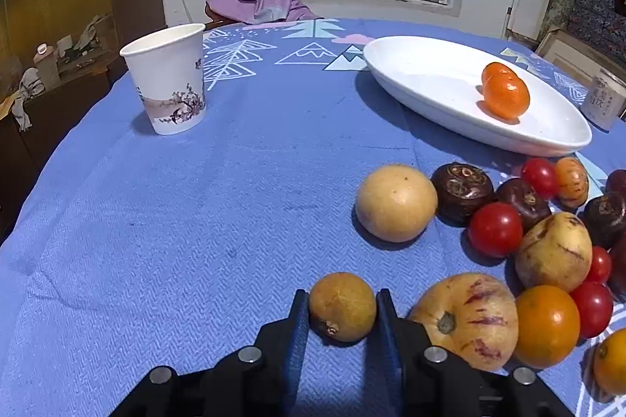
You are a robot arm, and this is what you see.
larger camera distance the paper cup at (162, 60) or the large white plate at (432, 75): large white plate
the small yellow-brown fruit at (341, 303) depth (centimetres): 10.7
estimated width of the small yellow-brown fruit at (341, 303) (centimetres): 2.6
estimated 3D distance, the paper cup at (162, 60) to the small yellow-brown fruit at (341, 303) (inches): 8.1
